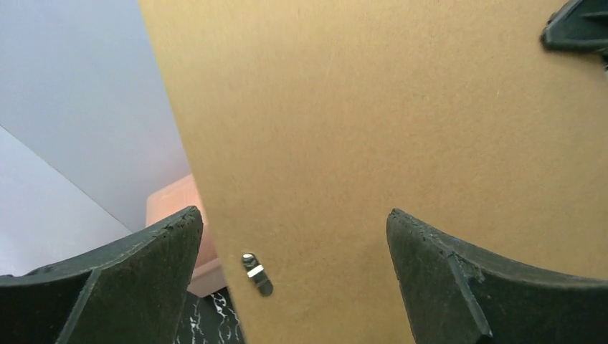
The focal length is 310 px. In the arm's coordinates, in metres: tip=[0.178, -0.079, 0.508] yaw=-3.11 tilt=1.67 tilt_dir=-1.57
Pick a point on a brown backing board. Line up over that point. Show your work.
Brown backing board: pixel (363, 107)
Going straight down, the gripper lands at: (297, 218)
Error right in the image ~ 0.045 m
Error up in the image ~ 0.056 m
Image right, in the arm's axes = (cos(yaw), sin(yaw)) = (cos(-3.11), sin(-3.11)) = (-1.000, -0.032)
Image up, in the arm's axes = (-sin(yaw), cos(yaw)) = (0.032, -1.000)
Move = error right * image right + error up * image up = 0.045 * (-1.000, -0.032) + 0.056 * (0.032, -1.000) = (-0.043, -0.057) m
Goal = tip + move = (0.178, -0.079) + (-0.043, -0.057) = (0.135, -0.136) m
Length of the move = sqrt((-0.043)**2 + (-0.057)**2) = 0.071 m
Lined up to begin with (within 0.02 m)? 0.071 >= 0.02, so no
